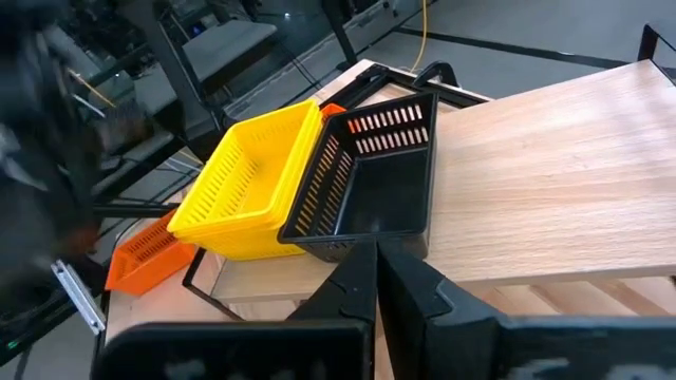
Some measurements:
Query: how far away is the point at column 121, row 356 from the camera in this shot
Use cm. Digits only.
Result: 3.5
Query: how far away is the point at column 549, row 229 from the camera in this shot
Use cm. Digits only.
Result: 23.1
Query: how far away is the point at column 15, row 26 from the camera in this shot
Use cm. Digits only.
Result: 31.6
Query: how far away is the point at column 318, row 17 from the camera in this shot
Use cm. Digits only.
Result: 363.2
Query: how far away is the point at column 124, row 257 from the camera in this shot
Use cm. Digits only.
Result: 67.9
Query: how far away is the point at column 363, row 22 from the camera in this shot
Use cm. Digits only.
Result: 366.1
